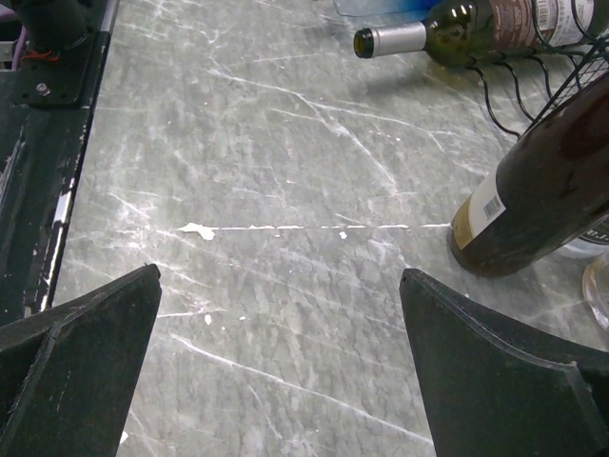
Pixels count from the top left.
Operator: To focus on the black cap located at (363, 37) instead of the bottle located at (590, 156), should a photographer set the lens nearer or farther?
A) farther B) nearer
Robot: A
Operator: Counting sideways only, which of the black cap located at (363, 37) or the bottle located at (590, 156) sits farther from the left side of the frame?
A) the bottle B) the black cap
Robot: A
Operator: If a robot cleared objects in order of distance from the camera, nearest first, would the black cap located at (363, 37) be cleared before the bottle located at (590, 156)?
A) no B) yes
Robot: A
Operator: Counting the black cap located at (363, 37) and the bottle located at (590, 156), how many lie further left in the image than the bottle located at (590, 156): none or one?
A) none B) one
Robot: B
